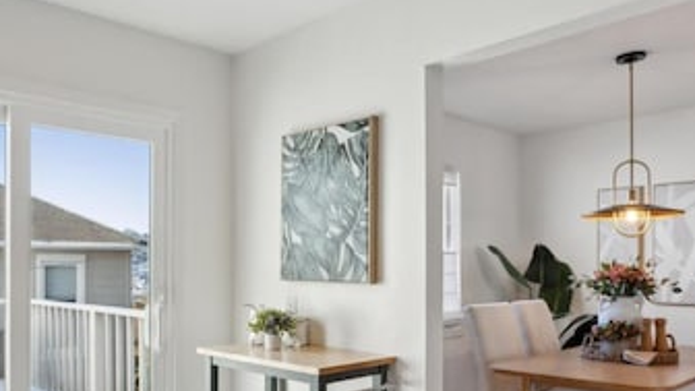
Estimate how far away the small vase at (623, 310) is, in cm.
365.2
